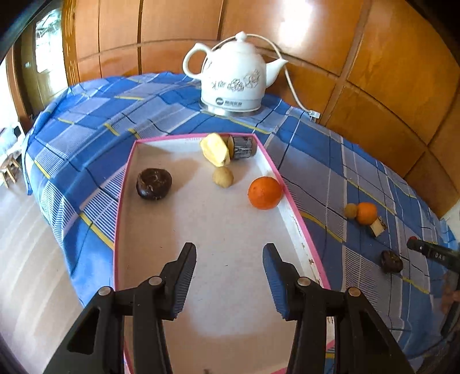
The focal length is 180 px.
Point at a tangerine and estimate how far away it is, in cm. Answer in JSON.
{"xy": [266, 191], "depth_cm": 19.2}
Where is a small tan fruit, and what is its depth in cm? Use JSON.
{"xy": [222, 177], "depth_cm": 21.6}
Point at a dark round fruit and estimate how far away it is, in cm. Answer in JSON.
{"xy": [154, 183], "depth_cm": 18.8}
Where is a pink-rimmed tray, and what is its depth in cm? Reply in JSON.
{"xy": [229, 327], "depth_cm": 13.1}
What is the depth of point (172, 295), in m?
0.068
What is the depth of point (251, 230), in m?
0.196
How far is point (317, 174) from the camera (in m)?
0.283
